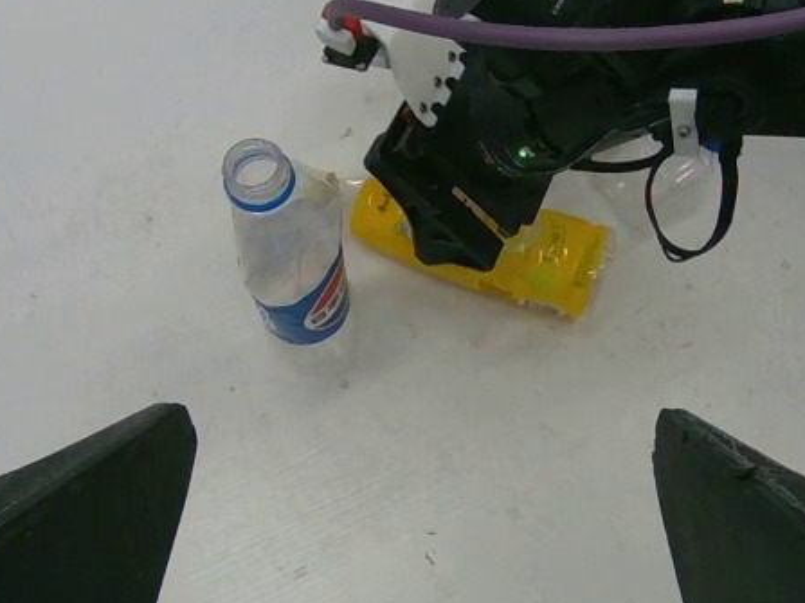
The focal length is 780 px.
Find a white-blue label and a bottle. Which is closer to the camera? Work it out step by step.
White-blue label: pixel (307, 323), depth ≈ 44.3 cm
Bottle: pixel (285, 202), depth ≈ 34.3 cm
Compare the depths: 34.3 < 44.3
Closer: bottle
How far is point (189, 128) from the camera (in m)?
0.59
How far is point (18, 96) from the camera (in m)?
0.60
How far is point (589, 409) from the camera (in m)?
0.54
